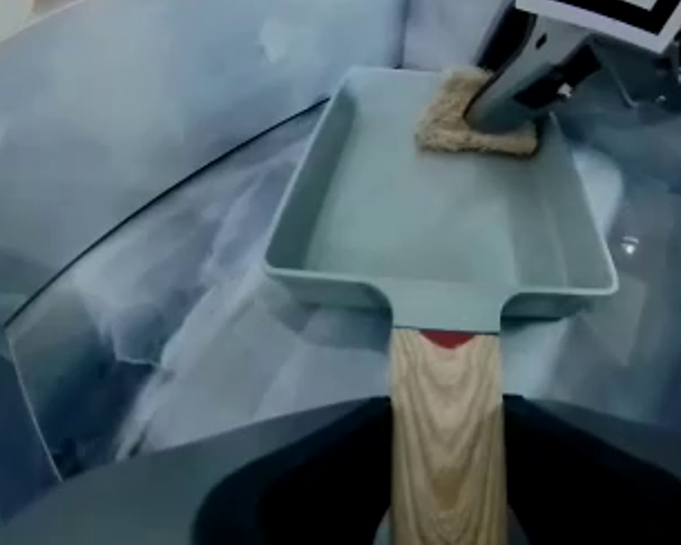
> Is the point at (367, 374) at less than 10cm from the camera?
No.
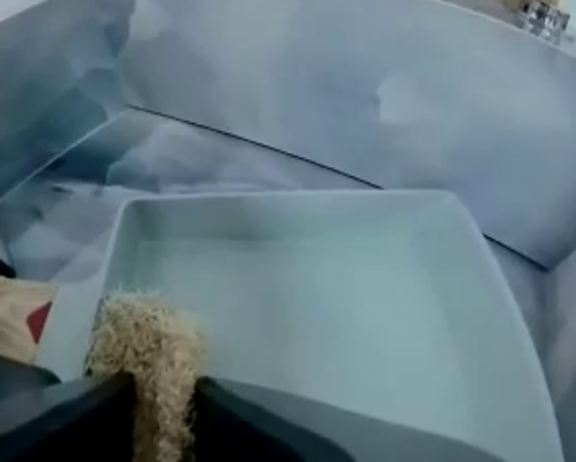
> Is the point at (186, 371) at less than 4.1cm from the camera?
No.
